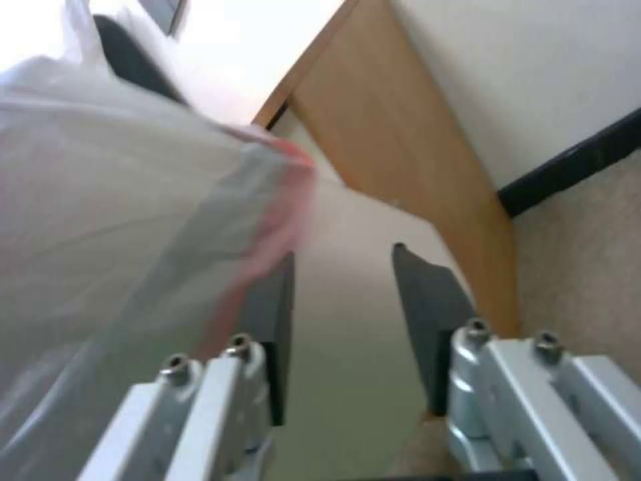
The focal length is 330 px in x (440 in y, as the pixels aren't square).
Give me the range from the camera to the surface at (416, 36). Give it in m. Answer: About 0.549 m.
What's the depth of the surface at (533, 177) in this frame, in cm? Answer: About 59.4 cm.
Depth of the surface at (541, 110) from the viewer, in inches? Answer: About 21.2 in.
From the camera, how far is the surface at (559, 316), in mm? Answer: About 467 mm.
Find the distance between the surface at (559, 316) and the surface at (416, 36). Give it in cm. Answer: About 39.9 cm.
